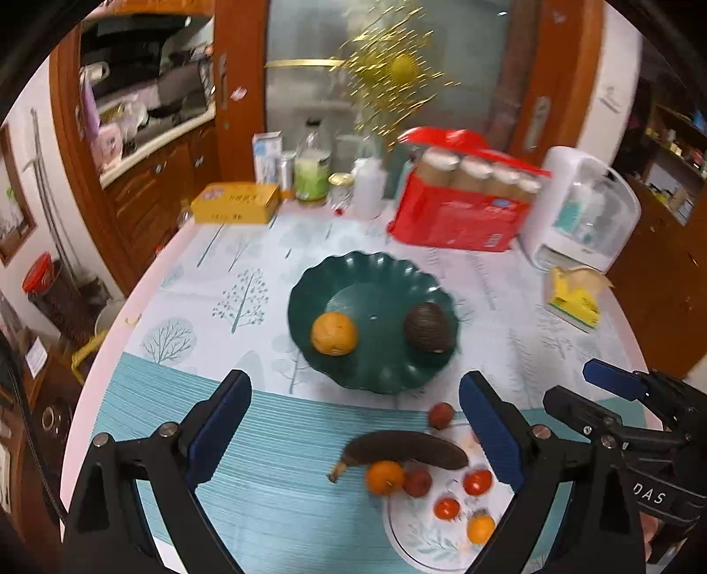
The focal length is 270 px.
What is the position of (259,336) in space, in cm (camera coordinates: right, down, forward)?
(-12.4, 4.9, 34.8)

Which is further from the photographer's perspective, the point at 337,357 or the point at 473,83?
the point at 473,83

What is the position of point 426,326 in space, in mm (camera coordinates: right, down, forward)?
(90, 33, 322)

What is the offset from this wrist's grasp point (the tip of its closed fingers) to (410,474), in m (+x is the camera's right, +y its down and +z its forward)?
(0.061, 0.146, 0.105)

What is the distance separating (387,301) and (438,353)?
0.369 feet

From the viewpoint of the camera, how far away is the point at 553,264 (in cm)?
49.1

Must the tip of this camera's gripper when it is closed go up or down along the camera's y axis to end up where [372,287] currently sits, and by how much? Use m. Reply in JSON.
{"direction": "up", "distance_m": 0.053}

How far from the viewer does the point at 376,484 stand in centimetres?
21.8

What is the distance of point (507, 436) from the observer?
0.231ft

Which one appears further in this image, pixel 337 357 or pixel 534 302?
pixel 534 302

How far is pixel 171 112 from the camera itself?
115.4 centimetres

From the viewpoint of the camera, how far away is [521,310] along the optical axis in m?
0.428

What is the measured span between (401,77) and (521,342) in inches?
22.44

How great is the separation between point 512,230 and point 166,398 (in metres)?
0.661

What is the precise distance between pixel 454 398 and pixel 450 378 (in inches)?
1.12

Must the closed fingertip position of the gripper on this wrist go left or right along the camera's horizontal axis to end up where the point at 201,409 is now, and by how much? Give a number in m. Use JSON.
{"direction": "left", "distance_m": 0.053}

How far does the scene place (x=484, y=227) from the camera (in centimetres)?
46.6

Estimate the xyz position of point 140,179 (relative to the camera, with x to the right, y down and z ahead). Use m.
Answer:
(-1.046, -0.595, 0.945)

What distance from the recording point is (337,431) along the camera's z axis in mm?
279

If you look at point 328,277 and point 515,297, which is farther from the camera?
point 515,297

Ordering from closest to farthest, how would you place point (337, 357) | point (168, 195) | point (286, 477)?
1. point (286, 477)
2. point (337, 357)
3. point (168, 195)

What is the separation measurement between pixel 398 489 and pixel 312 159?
55.3cm

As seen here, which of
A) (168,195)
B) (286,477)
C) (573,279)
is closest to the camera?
(286,477)

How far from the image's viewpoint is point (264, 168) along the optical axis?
553 mm

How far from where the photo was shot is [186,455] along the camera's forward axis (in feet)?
0.201

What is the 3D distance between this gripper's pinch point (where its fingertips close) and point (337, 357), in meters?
0.205

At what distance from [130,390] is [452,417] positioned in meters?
0.415
